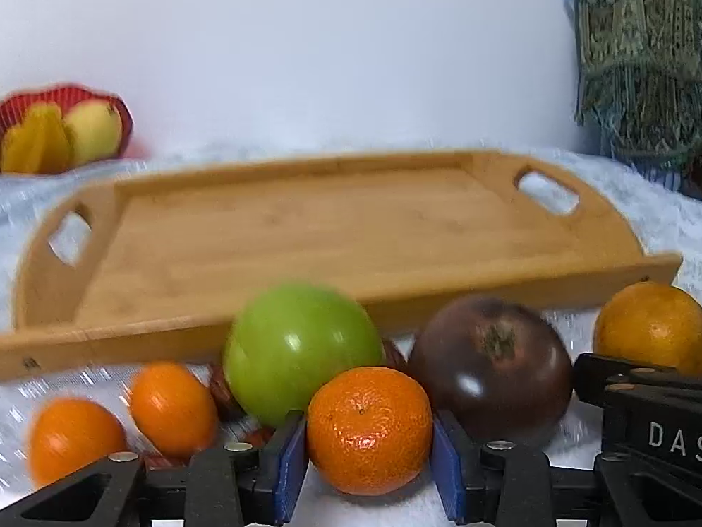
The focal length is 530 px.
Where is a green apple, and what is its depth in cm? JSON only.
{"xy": [295, 336], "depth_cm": 17.8}
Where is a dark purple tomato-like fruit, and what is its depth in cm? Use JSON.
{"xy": [487, 358], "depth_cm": 18.2}
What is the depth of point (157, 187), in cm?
41.9
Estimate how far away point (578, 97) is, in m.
0.82
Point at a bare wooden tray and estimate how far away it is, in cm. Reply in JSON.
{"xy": [408, 234], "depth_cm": 34.0}
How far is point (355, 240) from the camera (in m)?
0.33
